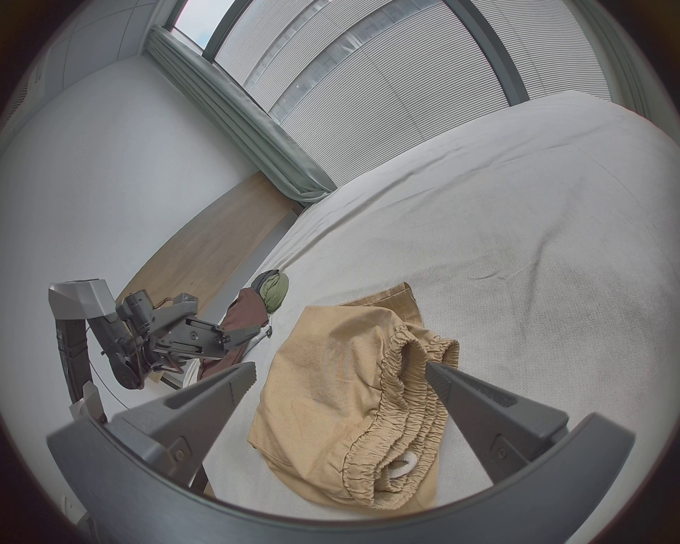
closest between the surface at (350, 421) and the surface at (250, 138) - the surface at (350, 421)
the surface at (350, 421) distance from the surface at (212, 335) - 20.8 cm
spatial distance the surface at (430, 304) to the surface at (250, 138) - 146.6 cm
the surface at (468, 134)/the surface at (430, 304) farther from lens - the surface at (468, 134)
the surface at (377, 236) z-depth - 40.6 cm
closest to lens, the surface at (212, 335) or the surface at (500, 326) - the surface at (500, 326)
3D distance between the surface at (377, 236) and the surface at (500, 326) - 30.9 cm
